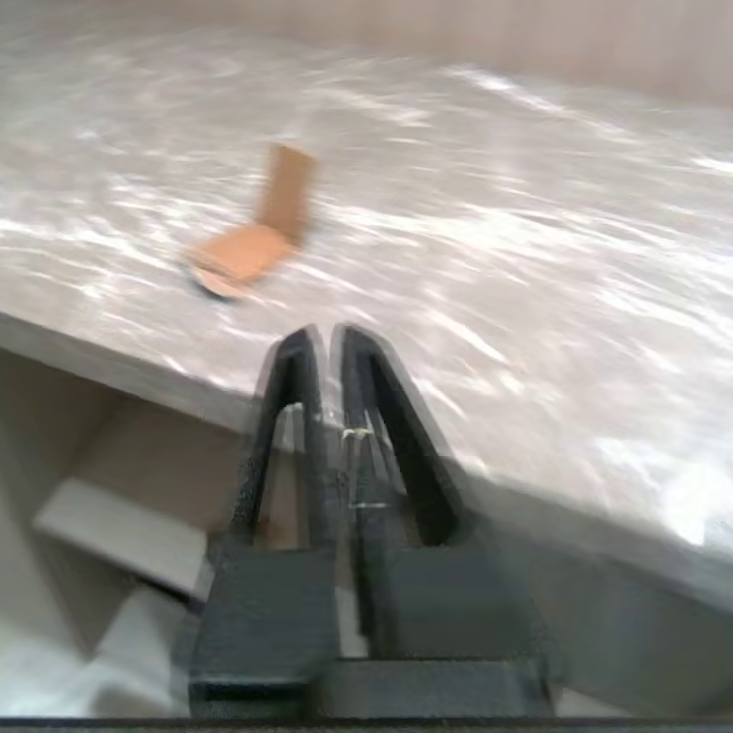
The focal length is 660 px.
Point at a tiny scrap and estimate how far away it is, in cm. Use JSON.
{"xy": [235, 256], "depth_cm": 43.2}
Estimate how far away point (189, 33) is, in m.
0.717
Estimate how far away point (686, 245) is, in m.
0.451
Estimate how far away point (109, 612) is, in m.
1.049
